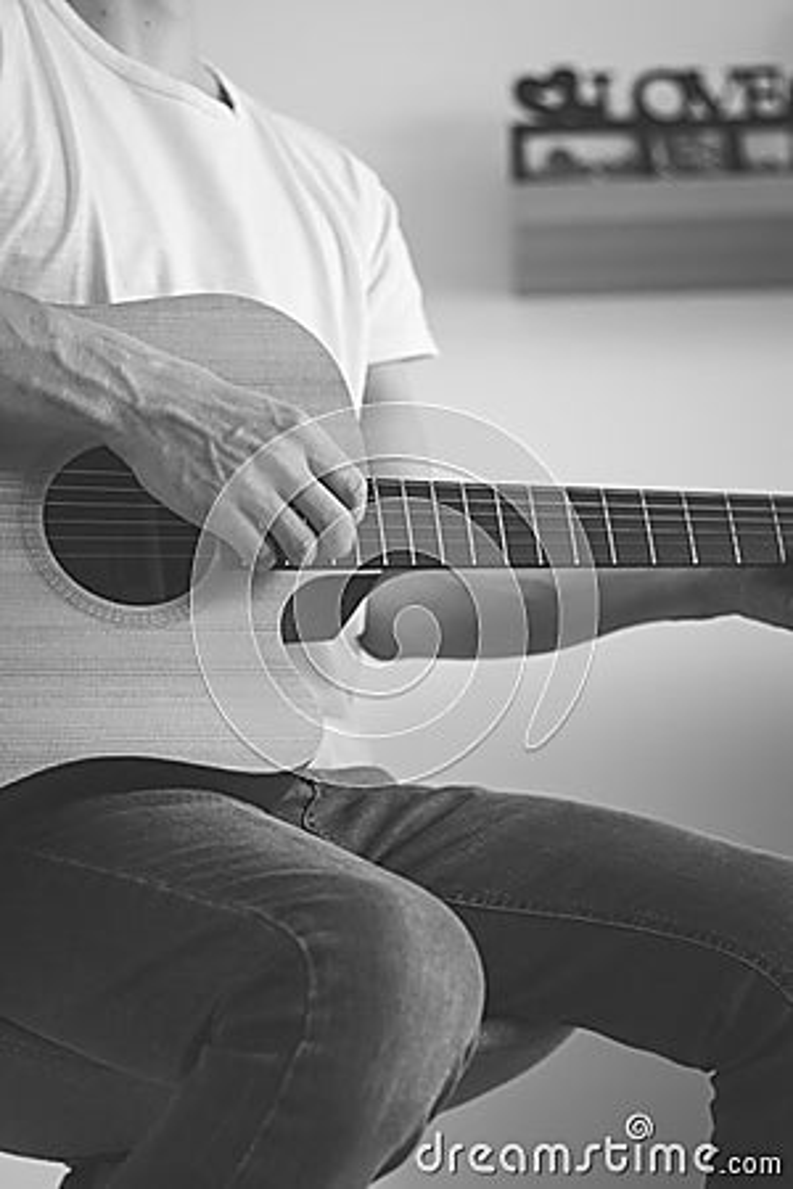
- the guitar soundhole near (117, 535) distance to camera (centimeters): 177.7
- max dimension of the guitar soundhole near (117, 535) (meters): 0.100
